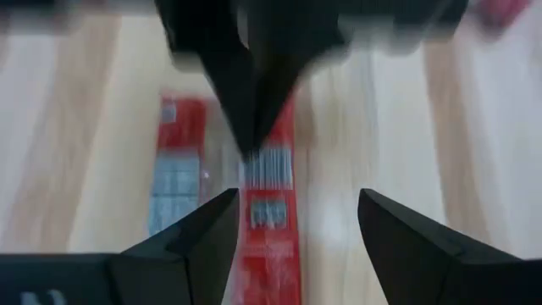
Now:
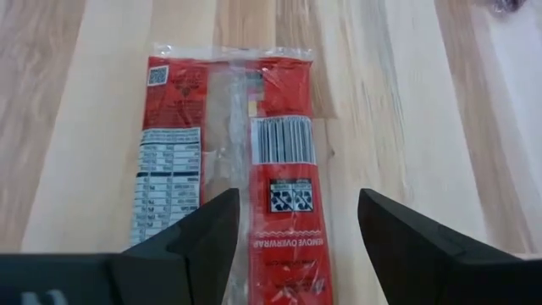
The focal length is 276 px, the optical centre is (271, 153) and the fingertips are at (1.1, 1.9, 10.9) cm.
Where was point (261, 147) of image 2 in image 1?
[246, 173]
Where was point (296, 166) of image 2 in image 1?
[274, 189]
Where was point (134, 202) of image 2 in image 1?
[148, 217]
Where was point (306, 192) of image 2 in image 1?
[281, 213]
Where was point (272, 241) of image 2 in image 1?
[251, 253]
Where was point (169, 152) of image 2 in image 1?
[175, 178]
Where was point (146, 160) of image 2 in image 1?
[158, 183]
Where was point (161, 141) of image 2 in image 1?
[169, 169]
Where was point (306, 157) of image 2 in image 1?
[283, 182]
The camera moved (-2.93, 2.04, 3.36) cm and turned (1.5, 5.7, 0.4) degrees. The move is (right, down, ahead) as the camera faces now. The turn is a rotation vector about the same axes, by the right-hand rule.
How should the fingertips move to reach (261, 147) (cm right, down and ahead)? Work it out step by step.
In image 1: (246, 173)
Lens distortion: small
Without the rotation = (246, 173) rotated by (-1.5, -5.7, -0.4) degrees = (218, 181)
Disparity in x = 218 - 261 = -43 px
Pixels from centre = 218 - 271 = -53 px
Depth = (focal length * move right - pixels from centre * move ahead) / disparity = (276 * (-2.93) - (-53) * 3.36) / (-43) = (-808.68 - (-178.08)) / (-43) = -630.6 / (-43) = 14.7 cm
Right of the camera = (x - centre x) * depth / focal length = (261 - 271) * 14.7 / 276 = -0.5 cm
Down from the camera = (y - centre y) * depth / focal length = (147 - 153) * 14.7 / 276 = -0.3 cm
From the fingertips = (right, down, depth) - fingertips = (-0.5, -0.3, 14.7) - (1.1, 1.9, 10.9) = (-1.6, -2.2, 3.8) cm
Is that point where the fingertips would close? no
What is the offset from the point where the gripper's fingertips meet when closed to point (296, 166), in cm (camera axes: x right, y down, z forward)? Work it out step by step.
In image 1: (274, 189)
Lens distortion: small
Without the rotation = (274, 189) rotated by (-1.5, -5.7, -0.4) degrees = (247, 197)
Disparity in x = 247 - 296 = -49 px
Pixels from centre = 247 - 271 = -24 px
Depth = (focal length * move right - pixels from centre * move ahead) / disparity = (276 * (-2.93) - (-24) * 3.36) / (-49) = (-808.68 - (-80.64)) / (-49) = -728.04 / (-49) = 14.9 cm
Right of the camera = (x - centre x) * depth / focal length = (296 - 271) * 14.9 / 276 = 1.3 cm
Down from the camera = (y - centre y) * depth / focal length = (166 - 153) * 14.9 / 276 = 0.7 cm
From the fingertips = (right, down, depth) - fingertips = (1.3, 0.7, 14.9) - (1.1, 1.9, 10.9) = (0.2, -1.2, 4.0) cm
Is that point where the fingertips would close? no
